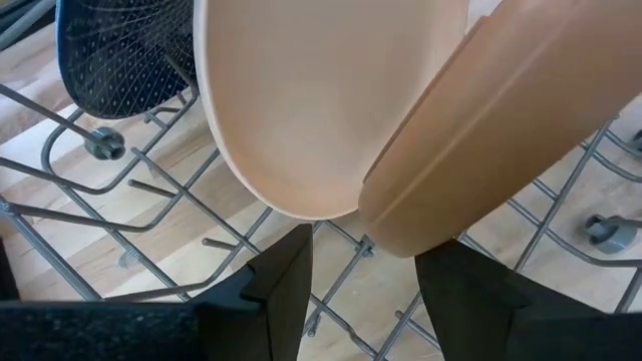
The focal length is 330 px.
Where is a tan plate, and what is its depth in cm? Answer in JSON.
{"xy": [540, 79], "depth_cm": 5.2}
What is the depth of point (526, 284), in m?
0.06
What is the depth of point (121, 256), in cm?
26.4
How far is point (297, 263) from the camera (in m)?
0.08
